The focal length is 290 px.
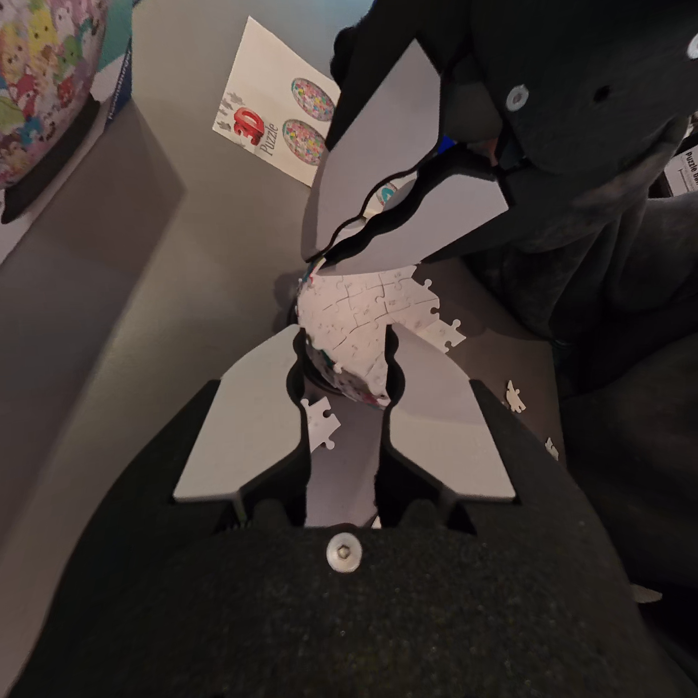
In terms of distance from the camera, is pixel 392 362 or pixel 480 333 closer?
pixel 392 362

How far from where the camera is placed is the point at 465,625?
4.1 centimetres

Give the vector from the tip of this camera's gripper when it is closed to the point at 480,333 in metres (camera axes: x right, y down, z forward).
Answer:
(0.156, -0.009, 0.204)

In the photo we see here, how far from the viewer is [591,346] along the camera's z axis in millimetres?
431

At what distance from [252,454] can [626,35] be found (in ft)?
0.470

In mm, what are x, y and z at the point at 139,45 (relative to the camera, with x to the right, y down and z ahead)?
(-139, -202, 194)

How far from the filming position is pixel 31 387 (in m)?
0.126

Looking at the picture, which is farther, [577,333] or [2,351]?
[577,333]

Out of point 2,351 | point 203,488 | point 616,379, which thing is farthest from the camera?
point 616,379

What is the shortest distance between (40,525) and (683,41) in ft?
0.858

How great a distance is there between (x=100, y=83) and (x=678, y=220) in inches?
19.97

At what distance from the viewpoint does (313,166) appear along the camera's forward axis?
10.16 inches

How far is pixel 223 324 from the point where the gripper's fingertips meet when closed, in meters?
0.084

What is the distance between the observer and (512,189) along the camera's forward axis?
109 mm

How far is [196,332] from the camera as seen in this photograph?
0.169 m

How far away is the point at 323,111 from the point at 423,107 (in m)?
0.247

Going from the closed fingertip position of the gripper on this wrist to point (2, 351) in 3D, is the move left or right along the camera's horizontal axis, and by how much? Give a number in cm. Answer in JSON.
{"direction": "left", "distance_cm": 14.5}

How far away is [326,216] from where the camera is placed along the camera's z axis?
0.127m

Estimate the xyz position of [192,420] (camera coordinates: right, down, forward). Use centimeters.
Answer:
(-4.2, 1.9, 7.8)

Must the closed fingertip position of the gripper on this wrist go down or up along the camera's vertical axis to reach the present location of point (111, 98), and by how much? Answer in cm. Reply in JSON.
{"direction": "up", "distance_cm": 12.7}

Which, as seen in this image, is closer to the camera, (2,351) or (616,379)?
(2,351)

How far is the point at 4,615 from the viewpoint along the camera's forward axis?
107 millimetres

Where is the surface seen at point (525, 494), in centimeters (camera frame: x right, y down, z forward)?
(3.7, 3.1, 6.2)

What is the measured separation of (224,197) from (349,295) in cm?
10.9

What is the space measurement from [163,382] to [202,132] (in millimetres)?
176

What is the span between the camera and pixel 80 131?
5.73 inches

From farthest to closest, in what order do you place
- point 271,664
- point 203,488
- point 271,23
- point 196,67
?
point 271,23 > point 196,67 > point 203,488 > point 271,664
